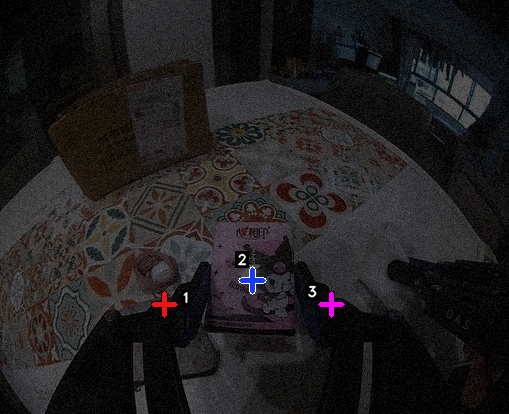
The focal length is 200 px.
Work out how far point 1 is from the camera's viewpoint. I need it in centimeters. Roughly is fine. Around 7cm.
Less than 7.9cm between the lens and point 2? No.
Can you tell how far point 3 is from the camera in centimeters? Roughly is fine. Around 7cm.
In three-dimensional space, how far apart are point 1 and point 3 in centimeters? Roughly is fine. Around 7cm.
